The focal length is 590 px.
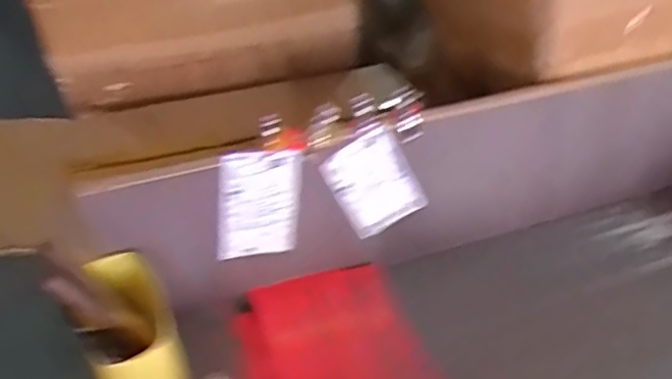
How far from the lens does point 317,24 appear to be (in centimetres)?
100.4

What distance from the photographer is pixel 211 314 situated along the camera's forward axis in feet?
2.278

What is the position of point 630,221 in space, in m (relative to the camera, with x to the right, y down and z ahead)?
(0.397, 0.043, 0.795)

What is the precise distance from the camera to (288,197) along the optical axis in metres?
0.646

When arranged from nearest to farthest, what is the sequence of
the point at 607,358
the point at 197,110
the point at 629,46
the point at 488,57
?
1. the point at 607,358
2. the point at 629,46
3. the point at 488,57
4. the point at 197,110

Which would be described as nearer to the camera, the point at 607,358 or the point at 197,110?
the point at 607,358

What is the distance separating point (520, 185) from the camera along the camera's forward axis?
2.715 ft

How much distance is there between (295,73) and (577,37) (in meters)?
0.524

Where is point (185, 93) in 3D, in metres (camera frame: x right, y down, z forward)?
(-0.273, -0.175, 1.070)

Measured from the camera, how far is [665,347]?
0.629m

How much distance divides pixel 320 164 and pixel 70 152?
630 mm

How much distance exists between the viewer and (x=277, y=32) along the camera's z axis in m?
0.941

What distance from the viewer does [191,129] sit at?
1.086m

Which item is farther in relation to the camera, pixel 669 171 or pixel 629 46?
pixel 669 171

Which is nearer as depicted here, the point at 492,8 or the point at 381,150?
the point at 381,150

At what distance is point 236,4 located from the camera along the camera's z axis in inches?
36.67

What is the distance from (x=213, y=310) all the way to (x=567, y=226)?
1.566 ft

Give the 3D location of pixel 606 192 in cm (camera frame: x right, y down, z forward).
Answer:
(39.4, 0.4, 85.9)

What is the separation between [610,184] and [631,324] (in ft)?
0.842

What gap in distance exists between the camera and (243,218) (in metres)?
0.644

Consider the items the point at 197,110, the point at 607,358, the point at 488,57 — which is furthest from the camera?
the point at 197,110

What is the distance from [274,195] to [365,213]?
0.115m

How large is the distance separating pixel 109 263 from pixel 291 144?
22.5cm
